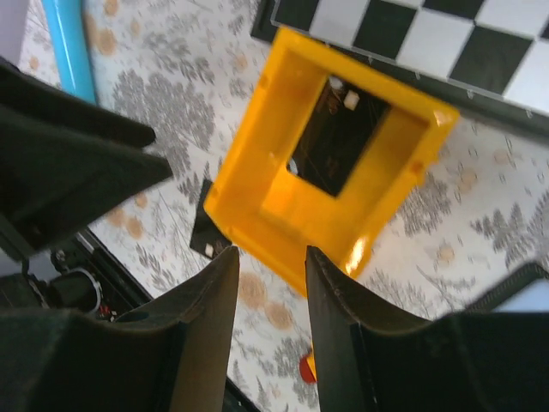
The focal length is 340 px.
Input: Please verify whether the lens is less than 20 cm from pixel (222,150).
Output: No.
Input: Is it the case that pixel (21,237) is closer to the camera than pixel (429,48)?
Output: Yes.
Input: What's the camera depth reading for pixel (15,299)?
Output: 36.9 cm.
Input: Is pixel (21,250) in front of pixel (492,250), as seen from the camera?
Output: Yes.
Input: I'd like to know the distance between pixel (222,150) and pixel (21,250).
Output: 21.0 cm.
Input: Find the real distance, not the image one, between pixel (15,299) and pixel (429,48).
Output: 46.7 cm.
